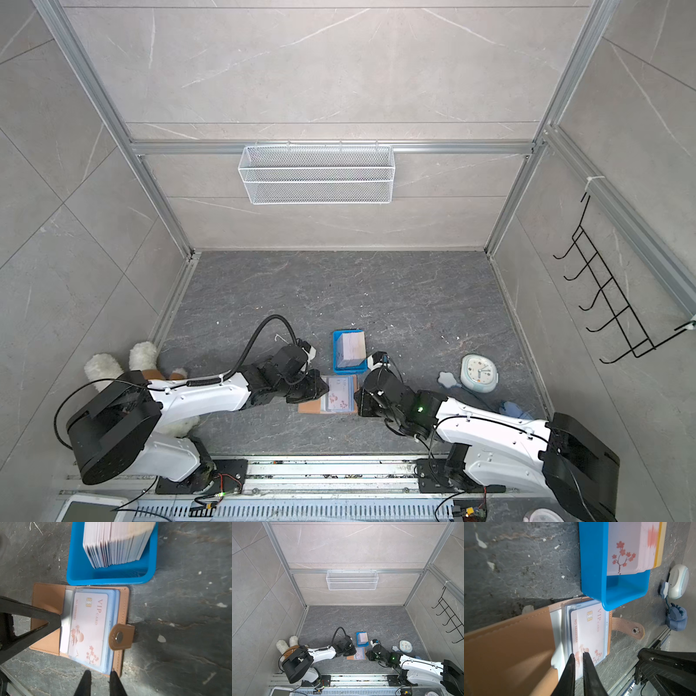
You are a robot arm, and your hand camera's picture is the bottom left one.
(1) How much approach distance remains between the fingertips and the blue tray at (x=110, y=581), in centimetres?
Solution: 5.1 centimetres
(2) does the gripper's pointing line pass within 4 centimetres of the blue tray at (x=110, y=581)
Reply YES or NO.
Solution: NO
